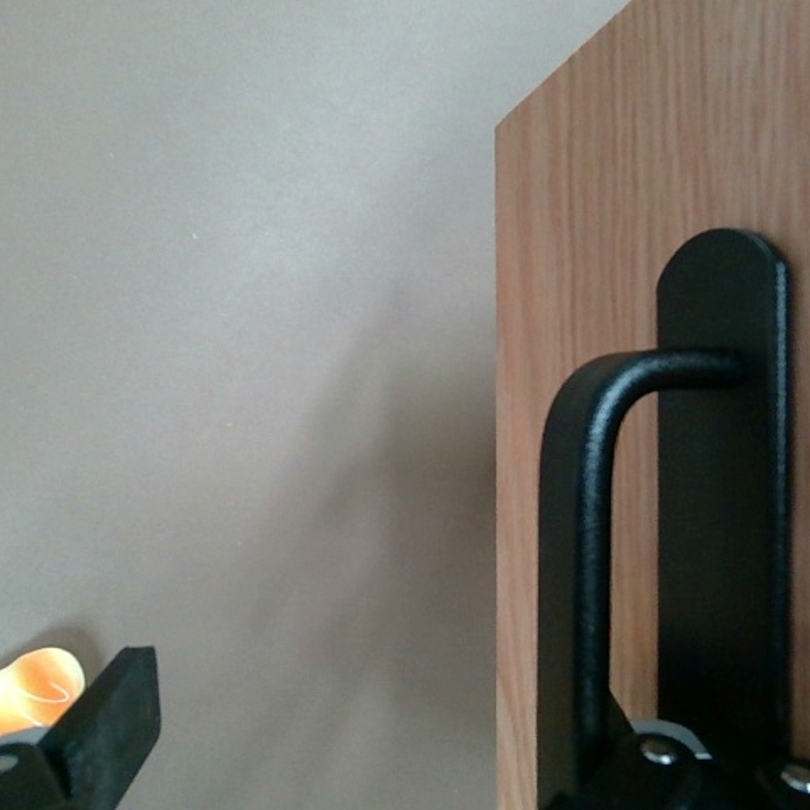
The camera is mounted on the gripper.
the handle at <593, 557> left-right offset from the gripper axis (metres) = 0.04 to the right
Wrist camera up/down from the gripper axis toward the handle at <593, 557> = up
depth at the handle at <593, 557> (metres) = 0.10
